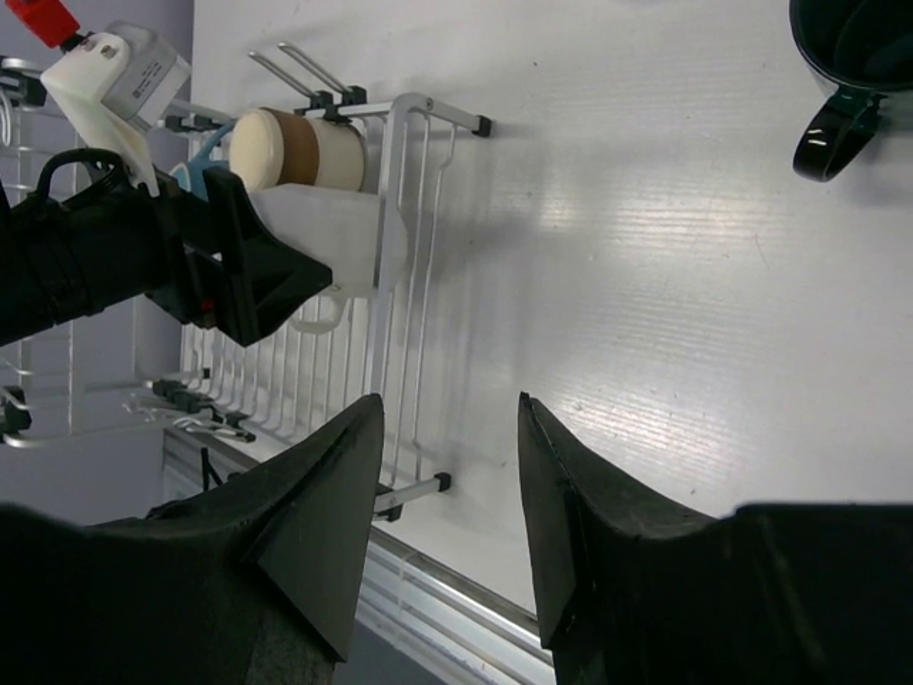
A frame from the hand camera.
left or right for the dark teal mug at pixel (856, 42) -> right
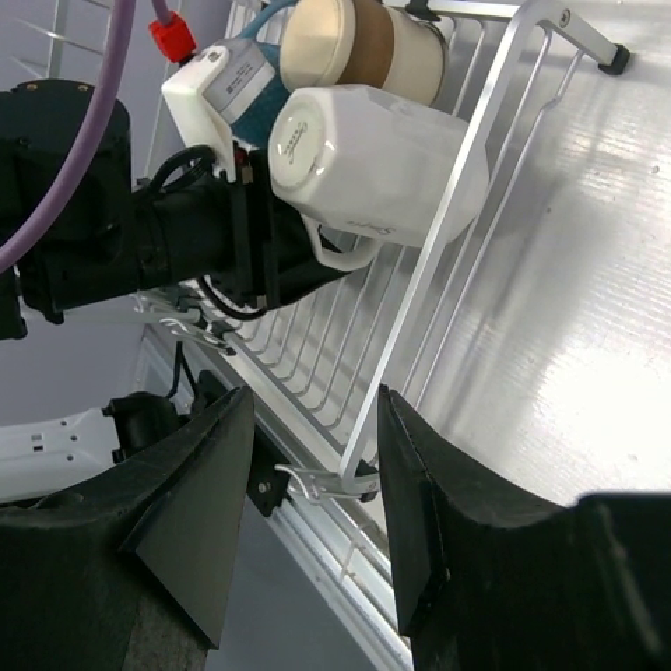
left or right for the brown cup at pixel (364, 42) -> right
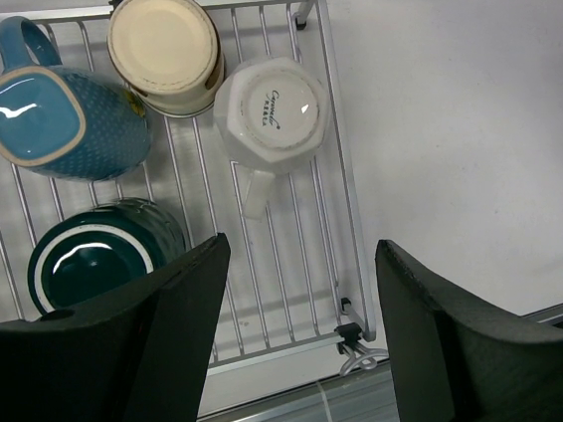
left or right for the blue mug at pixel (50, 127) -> left
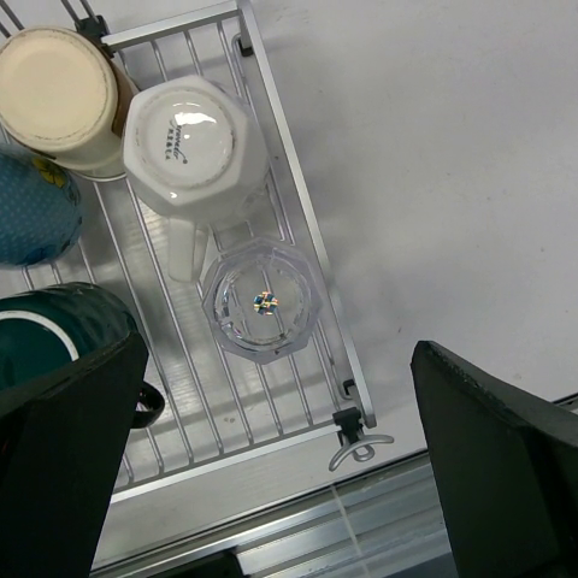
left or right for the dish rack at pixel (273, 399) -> left
